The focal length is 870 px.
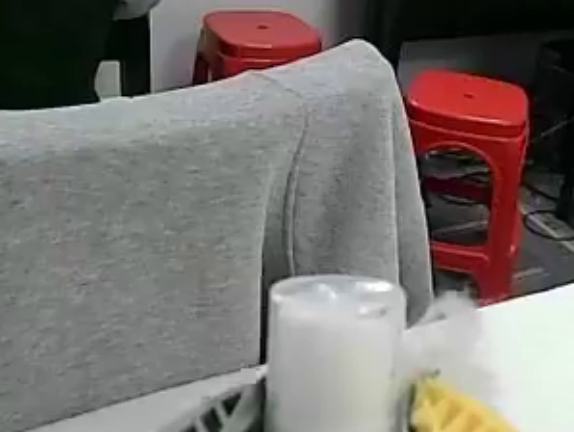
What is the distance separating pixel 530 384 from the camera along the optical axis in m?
0.603

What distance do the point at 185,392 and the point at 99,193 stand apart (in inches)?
6.36

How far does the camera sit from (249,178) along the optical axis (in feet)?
1.788

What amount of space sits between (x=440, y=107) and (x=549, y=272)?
1.714 ft

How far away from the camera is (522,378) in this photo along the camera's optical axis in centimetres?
60.9

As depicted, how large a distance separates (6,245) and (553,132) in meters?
2.268

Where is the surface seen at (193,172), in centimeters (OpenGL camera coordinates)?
(-5.4, 2.5, -51.7)

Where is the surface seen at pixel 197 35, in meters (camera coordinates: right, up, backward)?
(-0.249, 0.505, -2.476)

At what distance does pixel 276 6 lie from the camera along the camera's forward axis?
8.318 feet

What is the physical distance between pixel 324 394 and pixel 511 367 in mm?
534

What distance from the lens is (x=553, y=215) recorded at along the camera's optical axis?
2.321 meters

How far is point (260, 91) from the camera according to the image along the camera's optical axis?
0.546 meters

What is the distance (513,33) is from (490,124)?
942mm

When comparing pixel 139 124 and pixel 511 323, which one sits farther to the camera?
pixel 511 323

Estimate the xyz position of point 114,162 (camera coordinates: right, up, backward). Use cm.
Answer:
(-9.4, 2.9, -48.8)

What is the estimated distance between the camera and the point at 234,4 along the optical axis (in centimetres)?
247.5

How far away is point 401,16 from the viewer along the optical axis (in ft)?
8.113

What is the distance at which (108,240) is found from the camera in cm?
51.8

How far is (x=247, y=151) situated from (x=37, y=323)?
0.162 m
